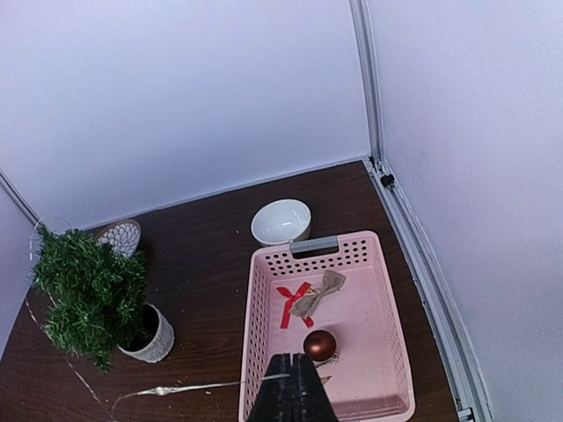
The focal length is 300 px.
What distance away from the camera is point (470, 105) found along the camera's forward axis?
291 millimetres

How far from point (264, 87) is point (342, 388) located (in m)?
0.620

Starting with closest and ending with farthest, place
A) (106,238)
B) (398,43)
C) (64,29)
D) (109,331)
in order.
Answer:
1. (109,331)
2. (398,43)
3. (64,29)
4. (106,238)

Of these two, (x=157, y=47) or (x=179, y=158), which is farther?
(x=179, y=158)

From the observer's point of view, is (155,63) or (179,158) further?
(179,158)

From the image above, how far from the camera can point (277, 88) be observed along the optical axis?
2.148 ft

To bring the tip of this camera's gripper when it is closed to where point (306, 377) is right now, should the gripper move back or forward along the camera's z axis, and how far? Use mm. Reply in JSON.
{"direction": "back", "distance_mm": 17}

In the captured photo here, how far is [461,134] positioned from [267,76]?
45.4 centimetres

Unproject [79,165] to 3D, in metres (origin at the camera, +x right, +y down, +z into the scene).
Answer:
(-0.616, -0.128, 0.740)

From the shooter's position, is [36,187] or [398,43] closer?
[398,43]

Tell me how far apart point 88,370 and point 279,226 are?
0.524 metres

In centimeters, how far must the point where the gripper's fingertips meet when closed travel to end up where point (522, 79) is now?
28.2

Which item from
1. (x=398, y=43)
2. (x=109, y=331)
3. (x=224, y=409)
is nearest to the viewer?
(x=109, y=331)

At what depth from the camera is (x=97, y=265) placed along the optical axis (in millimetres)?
346

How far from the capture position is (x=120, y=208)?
85.8 cm

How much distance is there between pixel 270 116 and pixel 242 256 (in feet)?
1.114

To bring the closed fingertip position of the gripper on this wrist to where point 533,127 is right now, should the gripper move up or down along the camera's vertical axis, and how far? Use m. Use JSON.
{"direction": "up", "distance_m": 0.125}

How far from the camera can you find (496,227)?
0.290m

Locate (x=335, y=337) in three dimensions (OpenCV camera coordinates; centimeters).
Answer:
(7.8, 20.1, 43.4)

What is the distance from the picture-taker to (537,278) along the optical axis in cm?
22.0

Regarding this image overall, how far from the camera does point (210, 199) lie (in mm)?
790

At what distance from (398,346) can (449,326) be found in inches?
6.32

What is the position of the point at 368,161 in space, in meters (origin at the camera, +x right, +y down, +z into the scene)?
(0.216, -0.125, 0.761)

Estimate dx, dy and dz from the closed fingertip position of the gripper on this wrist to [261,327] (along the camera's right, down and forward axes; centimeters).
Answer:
(-3.9, 13.0, 34.8)

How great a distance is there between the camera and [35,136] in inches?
25.68

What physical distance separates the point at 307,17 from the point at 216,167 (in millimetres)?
447

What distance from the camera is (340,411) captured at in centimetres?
34.6
